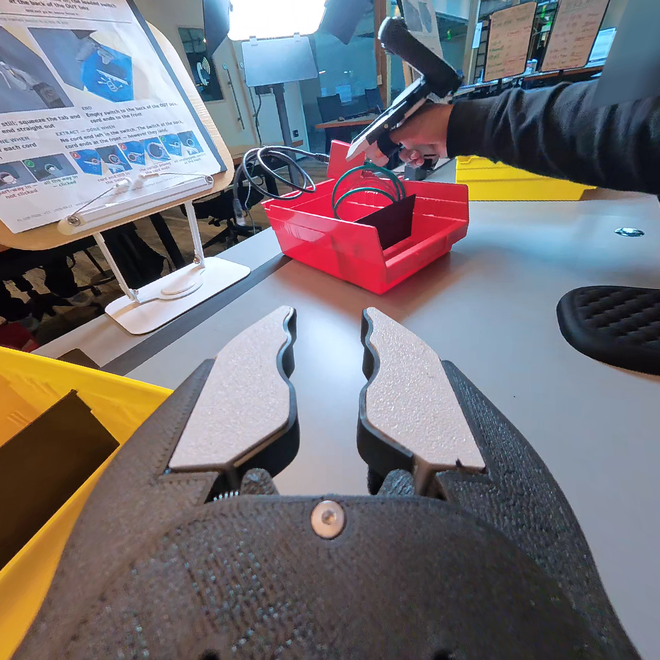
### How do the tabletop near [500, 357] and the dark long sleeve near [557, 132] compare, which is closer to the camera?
tabletop

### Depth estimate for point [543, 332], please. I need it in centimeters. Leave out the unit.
31

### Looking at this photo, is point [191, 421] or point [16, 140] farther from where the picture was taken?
point [16, 140]

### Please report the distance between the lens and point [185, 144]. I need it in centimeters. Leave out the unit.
43

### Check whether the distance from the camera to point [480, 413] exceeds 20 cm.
no

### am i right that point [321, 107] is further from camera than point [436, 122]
yes

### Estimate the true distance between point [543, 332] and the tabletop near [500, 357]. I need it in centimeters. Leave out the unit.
7

